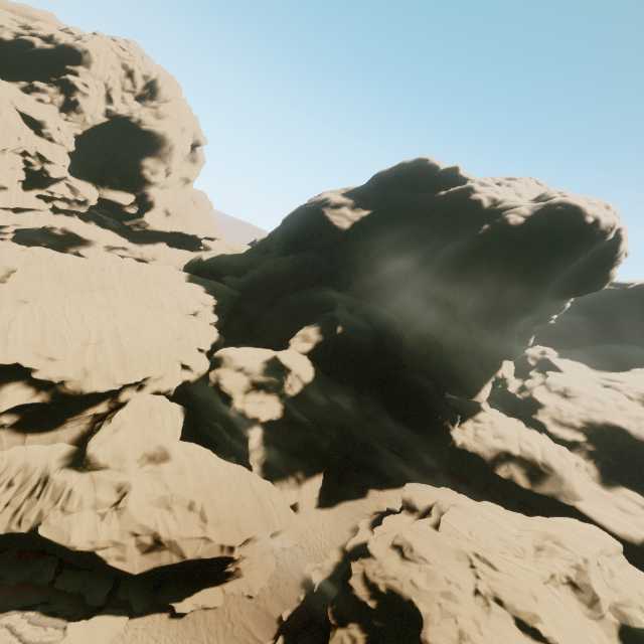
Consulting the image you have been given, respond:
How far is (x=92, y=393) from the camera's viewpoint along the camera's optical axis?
24703 millimetres

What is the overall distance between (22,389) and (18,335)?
4.53 meters

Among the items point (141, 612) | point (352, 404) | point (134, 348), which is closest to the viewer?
point (141, 612)

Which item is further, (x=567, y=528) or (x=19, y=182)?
(x=19, y=182)

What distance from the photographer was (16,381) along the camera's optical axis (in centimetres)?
2333

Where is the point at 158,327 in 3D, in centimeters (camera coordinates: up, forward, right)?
(-53, 3103, -1576)

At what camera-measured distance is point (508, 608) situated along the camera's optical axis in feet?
52.9

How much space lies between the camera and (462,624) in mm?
15758

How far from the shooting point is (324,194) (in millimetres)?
52594

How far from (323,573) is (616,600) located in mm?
16448

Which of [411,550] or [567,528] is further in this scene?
[567,528]

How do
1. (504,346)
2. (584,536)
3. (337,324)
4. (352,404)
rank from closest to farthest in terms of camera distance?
(584,536) < (352,404) < (337,324) < (504,346)

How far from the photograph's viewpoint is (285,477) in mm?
25703

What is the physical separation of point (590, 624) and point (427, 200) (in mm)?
45498

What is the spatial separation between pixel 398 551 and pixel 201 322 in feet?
94.7

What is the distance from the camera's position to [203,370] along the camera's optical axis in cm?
3256

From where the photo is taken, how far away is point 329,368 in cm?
3312

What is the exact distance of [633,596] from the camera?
17.7 metres

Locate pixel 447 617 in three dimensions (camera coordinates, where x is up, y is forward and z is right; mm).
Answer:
(-14890, 16234, 6316)

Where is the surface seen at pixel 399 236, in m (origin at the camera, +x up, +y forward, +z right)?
(12.11, 45.88, 11.11)

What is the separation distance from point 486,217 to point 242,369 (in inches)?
1404

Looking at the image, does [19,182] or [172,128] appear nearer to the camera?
[19,182]

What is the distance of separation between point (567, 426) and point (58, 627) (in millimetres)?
47609
